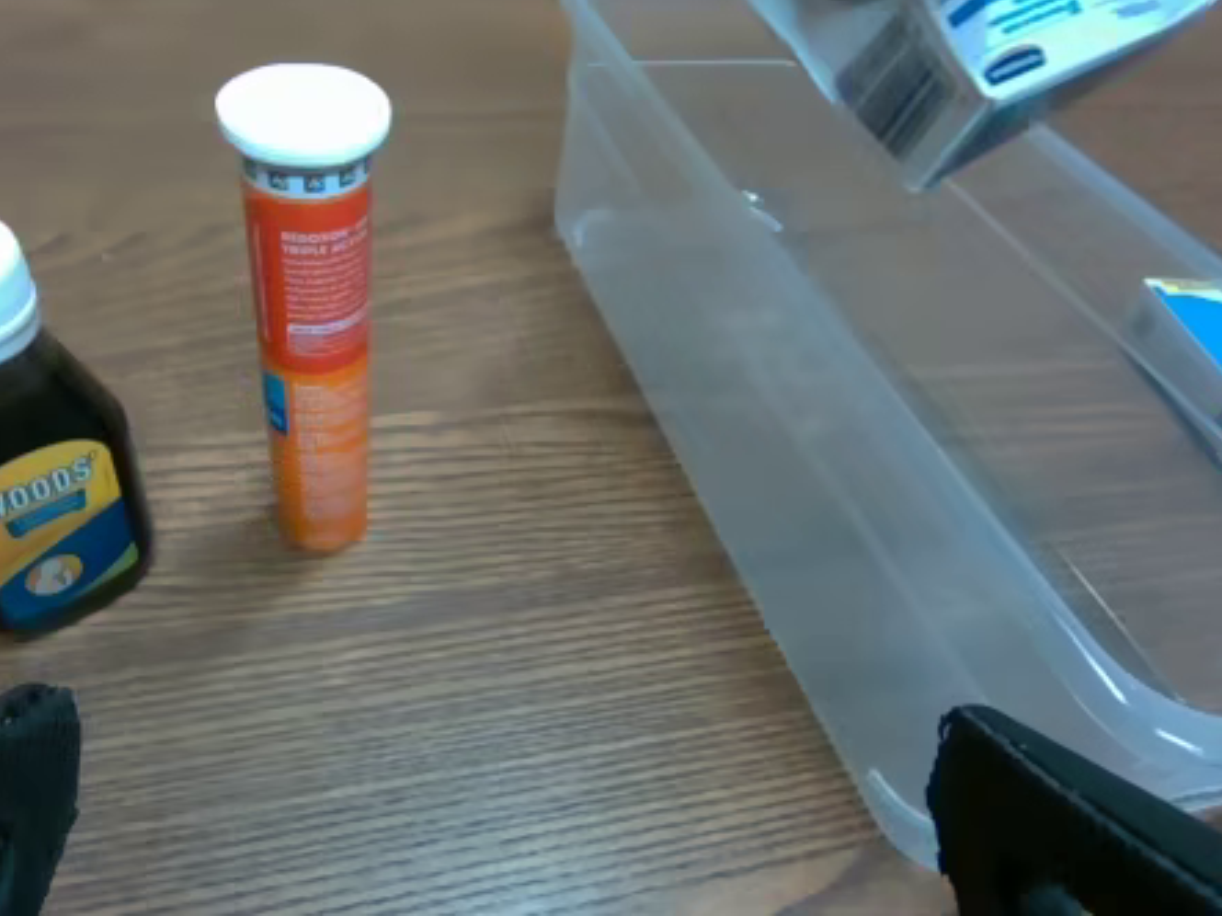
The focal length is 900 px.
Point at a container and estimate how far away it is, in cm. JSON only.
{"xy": [864, 373], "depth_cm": 20.4}
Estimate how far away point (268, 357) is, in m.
0.21
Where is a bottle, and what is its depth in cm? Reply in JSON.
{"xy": [17, 486], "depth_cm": 19.9}
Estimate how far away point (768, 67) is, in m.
0.36
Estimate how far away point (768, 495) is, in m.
0.26
